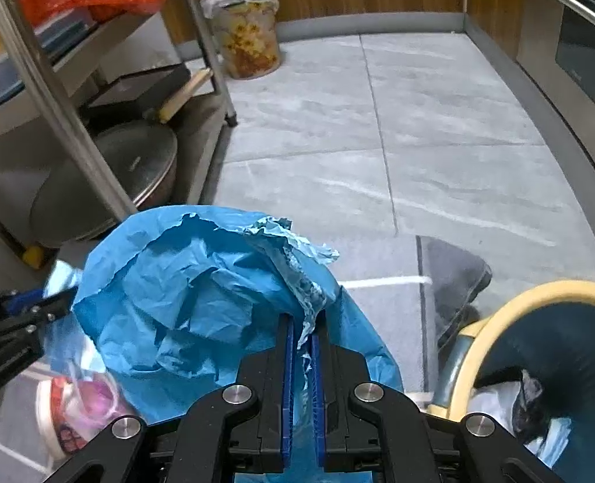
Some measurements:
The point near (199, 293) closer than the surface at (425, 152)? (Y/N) Y
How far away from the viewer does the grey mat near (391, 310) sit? Roughly 13.0 inches.
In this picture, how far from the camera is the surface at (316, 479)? About 5.0 inches from the camera.
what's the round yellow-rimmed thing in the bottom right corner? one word Bin
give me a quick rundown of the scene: A gripper is holding a crumpled blue plastic bag above a grey mat with white stripes on a tiled floor. There's a metal rack with cookware on the left and a bin with a yellow rim on the right. Part of another black gripper shows at the left edge.
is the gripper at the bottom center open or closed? It's closed on the blue material.
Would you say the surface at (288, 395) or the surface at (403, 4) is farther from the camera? The farther one is the surface at (403, 4).
